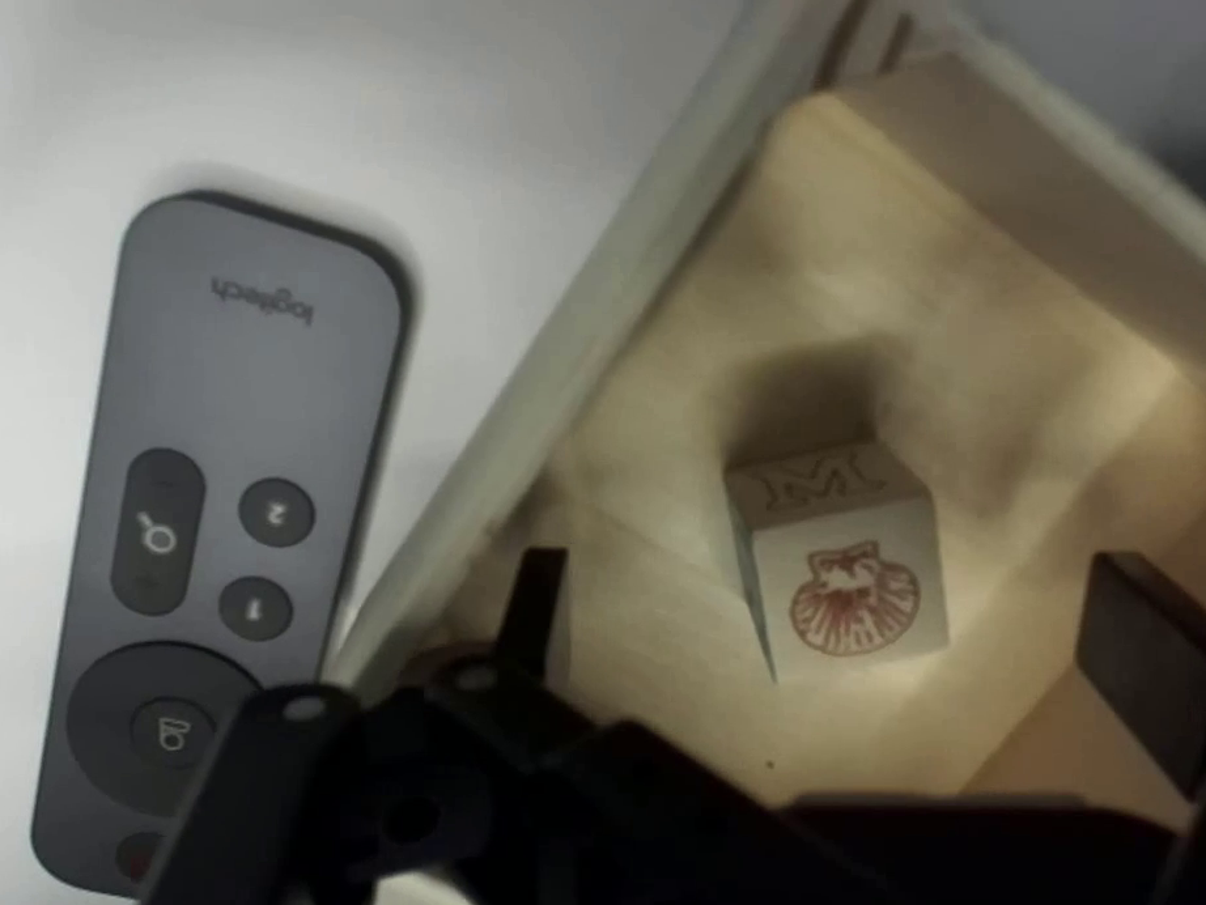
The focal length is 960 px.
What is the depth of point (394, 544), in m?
0.18
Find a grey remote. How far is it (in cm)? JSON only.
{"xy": [258, 311], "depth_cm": 16.0}
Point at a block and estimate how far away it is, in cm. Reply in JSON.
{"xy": [833, 508], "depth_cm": 15.4}
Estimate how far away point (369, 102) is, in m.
0.15
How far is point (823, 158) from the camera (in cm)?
16.3
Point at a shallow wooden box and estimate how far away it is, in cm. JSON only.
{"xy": [962, 289], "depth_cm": 17.2}
